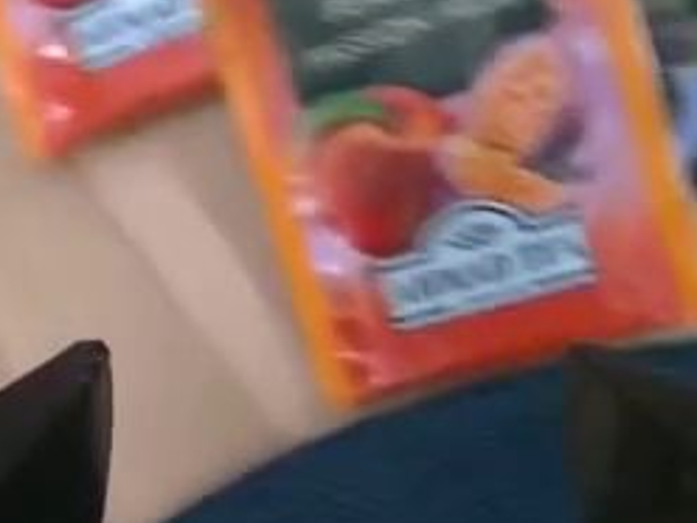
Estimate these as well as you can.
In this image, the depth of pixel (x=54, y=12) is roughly 158 mm.
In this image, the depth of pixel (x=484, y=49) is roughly 148 mm.
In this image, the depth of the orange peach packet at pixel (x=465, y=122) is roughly 149 mm.
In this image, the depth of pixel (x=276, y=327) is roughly 158 mm.
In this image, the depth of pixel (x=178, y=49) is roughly 155 mm.
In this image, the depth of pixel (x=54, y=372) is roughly 94 mm.
